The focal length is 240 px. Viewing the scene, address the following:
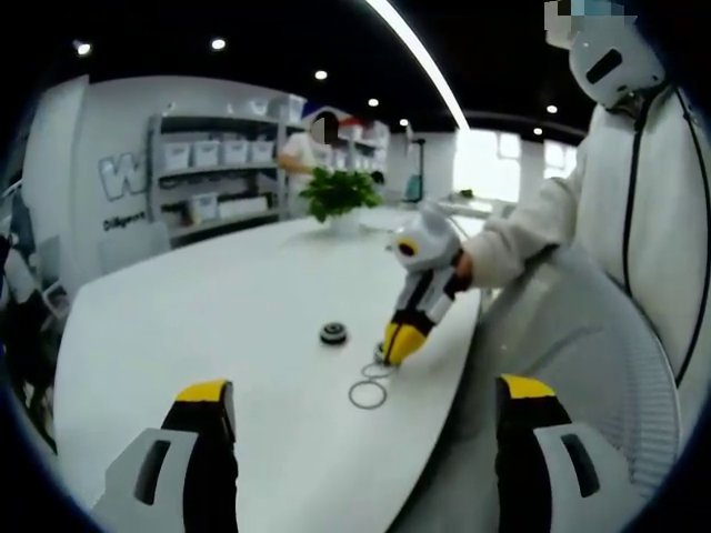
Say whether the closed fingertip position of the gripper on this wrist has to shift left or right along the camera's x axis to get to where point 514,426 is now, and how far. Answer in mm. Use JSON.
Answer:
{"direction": "right", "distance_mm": 54}

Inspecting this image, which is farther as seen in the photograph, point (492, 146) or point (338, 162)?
point (492, 146)

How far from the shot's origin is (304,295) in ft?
1.603

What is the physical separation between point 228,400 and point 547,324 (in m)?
0.292

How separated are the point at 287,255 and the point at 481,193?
510.6cm

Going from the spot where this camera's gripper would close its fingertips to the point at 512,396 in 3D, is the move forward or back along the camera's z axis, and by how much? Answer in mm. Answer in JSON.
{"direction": "back", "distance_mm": 41}

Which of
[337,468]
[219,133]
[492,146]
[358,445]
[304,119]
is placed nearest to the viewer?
[337,468]

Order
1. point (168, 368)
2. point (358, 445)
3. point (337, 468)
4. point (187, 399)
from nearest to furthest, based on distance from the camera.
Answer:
point (187, 399) → point (337, 468) → point (358, 445) → point (168, 368)

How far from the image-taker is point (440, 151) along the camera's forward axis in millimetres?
4801

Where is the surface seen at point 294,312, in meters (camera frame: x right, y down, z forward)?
(-0.124, 0.076, 0.426)

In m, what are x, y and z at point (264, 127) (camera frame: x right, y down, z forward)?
(-1.125, -1.692, 2.210)

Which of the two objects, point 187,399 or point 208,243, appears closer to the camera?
point 187,399

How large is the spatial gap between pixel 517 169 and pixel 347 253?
521.5cm

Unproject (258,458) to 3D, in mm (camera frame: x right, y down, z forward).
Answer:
(-99, 179, 159)

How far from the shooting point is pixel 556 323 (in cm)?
18.2

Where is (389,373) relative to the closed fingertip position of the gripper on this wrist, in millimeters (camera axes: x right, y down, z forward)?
(33, 74, 171)

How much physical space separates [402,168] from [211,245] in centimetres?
499.6

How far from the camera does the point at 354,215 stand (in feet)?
3.268

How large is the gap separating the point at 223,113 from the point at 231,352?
2379 millimetres

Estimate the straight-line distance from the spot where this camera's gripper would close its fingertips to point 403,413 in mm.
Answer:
153

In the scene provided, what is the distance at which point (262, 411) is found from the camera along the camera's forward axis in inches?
8.50

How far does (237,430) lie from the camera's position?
0.603 ft

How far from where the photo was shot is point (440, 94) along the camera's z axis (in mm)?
3414

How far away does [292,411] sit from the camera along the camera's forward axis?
0.730 ft

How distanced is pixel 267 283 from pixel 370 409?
0.411m

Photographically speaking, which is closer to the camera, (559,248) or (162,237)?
(559,248)

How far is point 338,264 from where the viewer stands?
0.678 meters
